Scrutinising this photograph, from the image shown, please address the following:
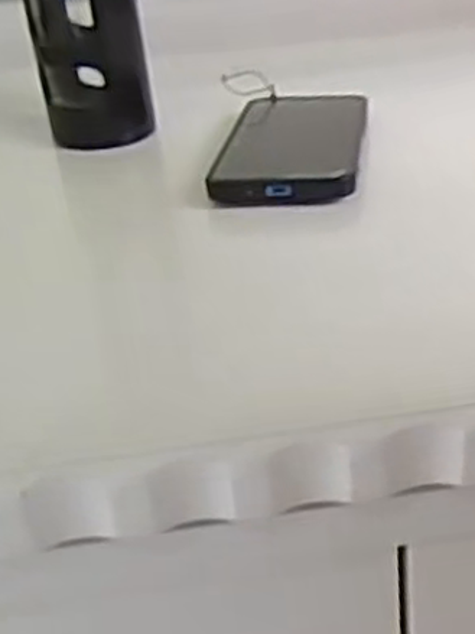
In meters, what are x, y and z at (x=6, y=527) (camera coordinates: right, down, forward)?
(-0.075, 0.071, 0.325)

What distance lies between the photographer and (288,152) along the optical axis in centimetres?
66.2

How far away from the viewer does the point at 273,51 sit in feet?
2.78

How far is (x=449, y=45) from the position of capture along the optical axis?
0.89 meters

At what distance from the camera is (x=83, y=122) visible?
624 mm

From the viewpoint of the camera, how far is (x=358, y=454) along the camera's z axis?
1.064 feet

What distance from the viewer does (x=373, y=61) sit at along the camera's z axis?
2.900ft

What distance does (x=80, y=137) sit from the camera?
0.62 metres

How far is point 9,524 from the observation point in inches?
12.79

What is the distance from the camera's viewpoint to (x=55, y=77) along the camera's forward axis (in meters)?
0.62

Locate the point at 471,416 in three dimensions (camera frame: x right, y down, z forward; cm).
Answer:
(8.1, 3.5, 32.4)
